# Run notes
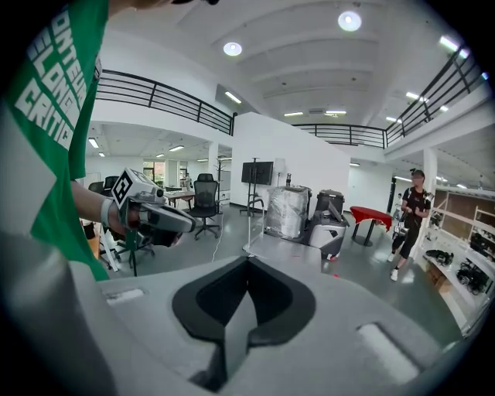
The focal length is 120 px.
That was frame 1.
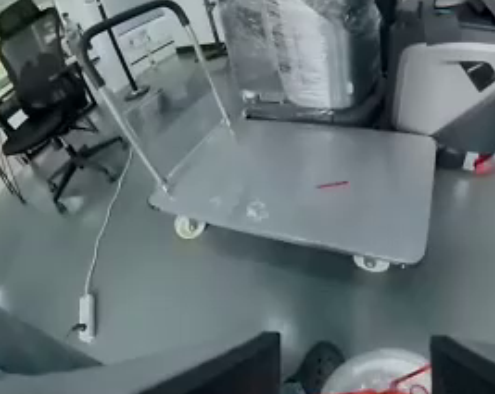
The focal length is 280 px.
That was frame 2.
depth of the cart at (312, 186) 0.98 m
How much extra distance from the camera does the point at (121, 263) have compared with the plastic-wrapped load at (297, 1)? 0.32 m
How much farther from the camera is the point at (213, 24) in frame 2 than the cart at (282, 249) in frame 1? 1.08 m
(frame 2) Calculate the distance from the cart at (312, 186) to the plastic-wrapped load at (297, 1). 0.74 m
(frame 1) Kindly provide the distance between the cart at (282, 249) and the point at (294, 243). 0.29 m
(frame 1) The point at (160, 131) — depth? 2.46 m
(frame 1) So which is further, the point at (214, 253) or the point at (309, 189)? The point at (309, 189)
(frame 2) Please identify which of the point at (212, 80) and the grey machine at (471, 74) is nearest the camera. The grey machine at (471, 74)
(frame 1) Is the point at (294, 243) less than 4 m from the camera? Yes
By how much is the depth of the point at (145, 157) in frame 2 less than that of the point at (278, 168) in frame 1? 1.96 m
